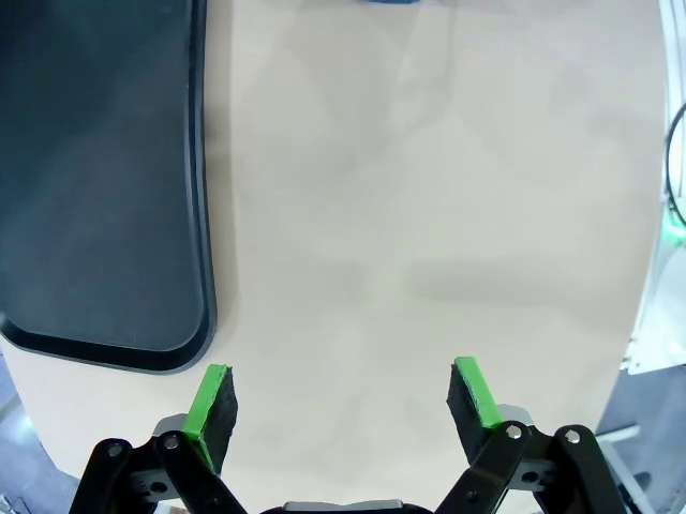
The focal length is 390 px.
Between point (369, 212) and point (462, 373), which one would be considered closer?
point (462, 373)

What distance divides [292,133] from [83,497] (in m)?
0.21

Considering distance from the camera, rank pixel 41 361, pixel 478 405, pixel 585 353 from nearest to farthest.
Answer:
pixel 478 405
pixel 585 353
pixel 41 361

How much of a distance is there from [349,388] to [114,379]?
201mm

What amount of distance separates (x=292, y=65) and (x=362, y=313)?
161mm

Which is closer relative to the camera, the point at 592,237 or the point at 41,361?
the point at 592,237

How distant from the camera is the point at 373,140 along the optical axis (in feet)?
0.72

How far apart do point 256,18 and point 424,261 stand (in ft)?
0.60

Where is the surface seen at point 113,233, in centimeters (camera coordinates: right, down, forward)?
(-16.1, -2.0, 23.9)

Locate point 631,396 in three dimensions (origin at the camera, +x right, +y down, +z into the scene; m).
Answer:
(0.997, 0.461, 1.018)

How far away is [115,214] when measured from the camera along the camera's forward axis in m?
0.23

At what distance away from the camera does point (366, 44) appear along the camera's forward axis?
0.662ft

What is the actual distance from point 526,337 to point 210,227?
0.23 metres

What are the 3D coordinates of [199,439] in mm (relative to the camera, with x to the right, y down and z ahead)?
(-39, 48, 93)

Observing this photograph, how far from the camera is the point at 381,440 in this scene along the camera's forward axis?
28.4 centimetres

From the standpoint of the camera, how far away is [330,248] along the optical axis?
240 millimetres

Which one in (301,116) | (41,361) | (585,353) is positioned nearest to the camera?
(301,116)

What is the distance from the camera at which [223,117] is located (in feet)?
0.71

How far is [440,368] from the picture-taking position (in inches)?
10.34

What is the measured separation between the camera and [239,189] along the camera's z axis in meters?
0.23

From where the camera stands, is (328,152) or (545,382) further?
(545,382)

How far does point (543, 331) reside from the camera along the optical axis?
0.824 feet

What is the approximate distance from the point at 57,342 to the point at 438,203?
0.32m
